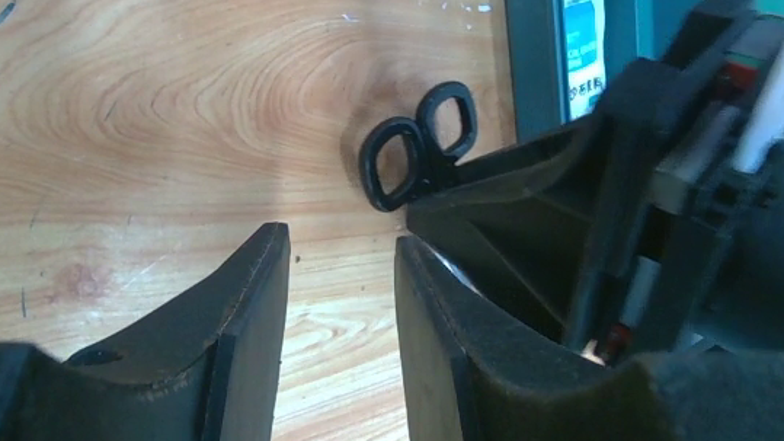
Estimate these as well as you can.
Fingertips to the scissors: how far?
The gap is 9.9 cm.

